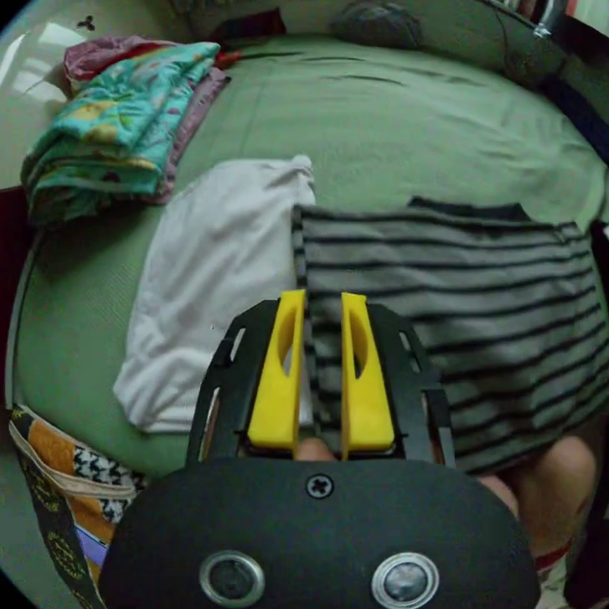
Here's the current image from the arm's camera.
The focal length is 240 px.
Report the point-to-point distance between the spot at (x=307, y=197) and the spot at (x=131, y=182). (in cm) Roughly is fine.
36

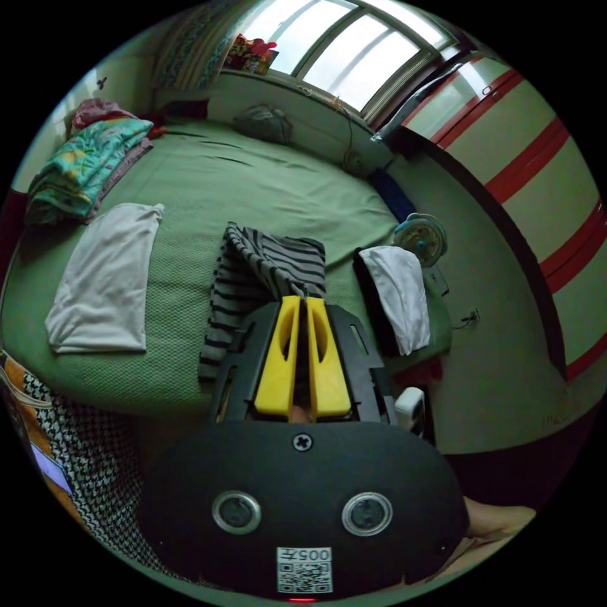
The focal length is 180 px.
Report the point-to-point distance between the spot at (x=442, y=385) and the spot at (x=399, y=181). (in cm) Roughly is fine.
218

